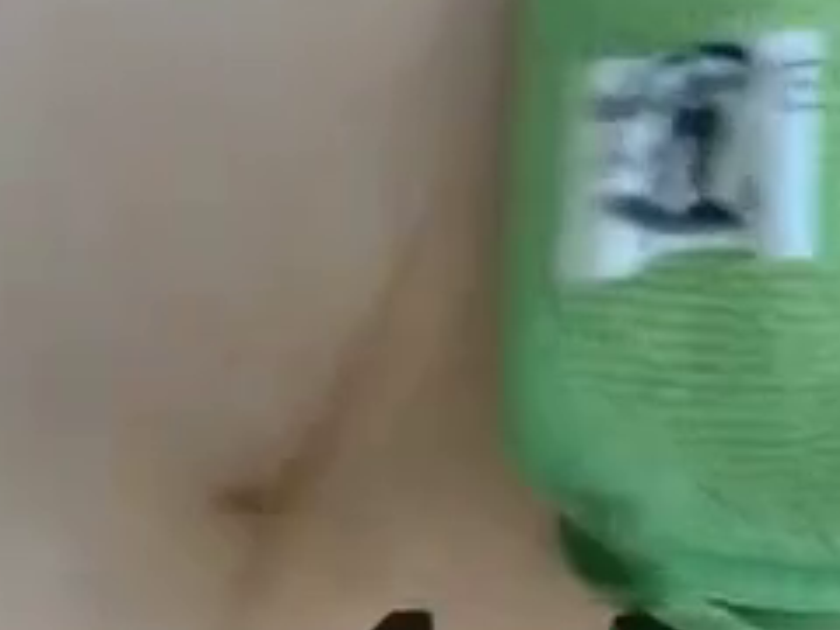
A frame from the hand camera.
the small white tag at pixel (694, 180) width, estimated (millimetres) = 24
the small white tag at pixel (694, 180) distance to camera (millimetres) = 105
